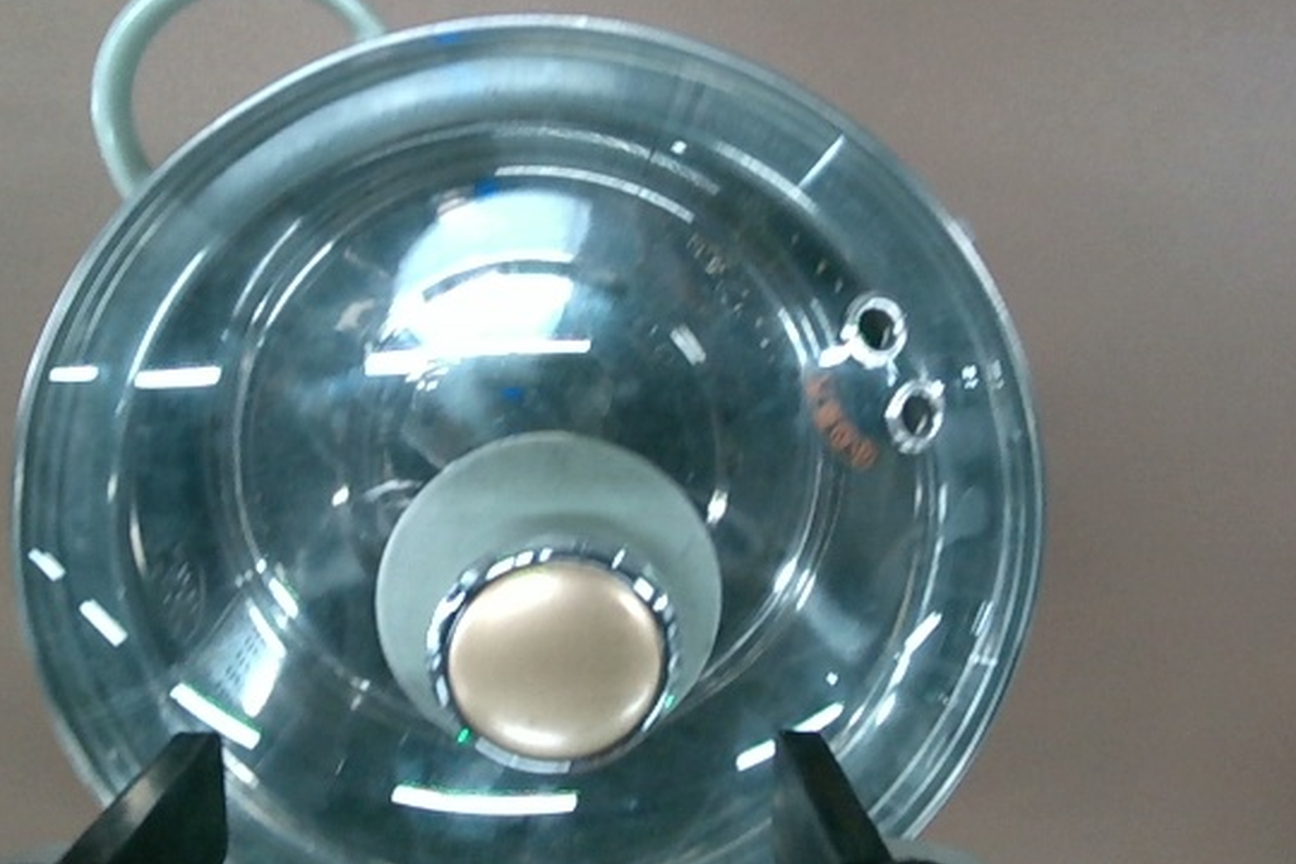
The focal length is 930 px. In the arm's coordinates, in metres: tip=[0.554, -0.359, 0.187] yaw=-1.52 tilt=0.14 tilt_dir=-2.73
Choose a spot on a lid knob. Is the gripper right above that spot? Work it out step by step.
Lid knob: pixel (555, 658)
Spot straight below the gripper: (501, 747)
Gap right in the picture ≈ 0.010 m
Gap up in the picture ≈ 0.017 m
Picture right, in the arm's axes = (cos(yaw), sin(yaw)) = (cos(-1.52), sin(-1.52)) = (0.051, -0.999)
Picture up, in the arm's axes = (-sin(yaw), cos(yaw)) = (0.999, 0.051)
Move = gap right × picture right + gap up × picture up = 0.010 × (0.051, -0.999) + 0.017 × (0.999, 0.051) = (0.017, -0.009) m
Goal = tip + move = (0.554, -0.359) + (0.017, -0.009) = (0.571, -0.368) m
Length of the move = √(0.017² + (-0.009)²) = 0.019 m
Lined up (within 0.02 m)? 0.019 < 0.02, so yes
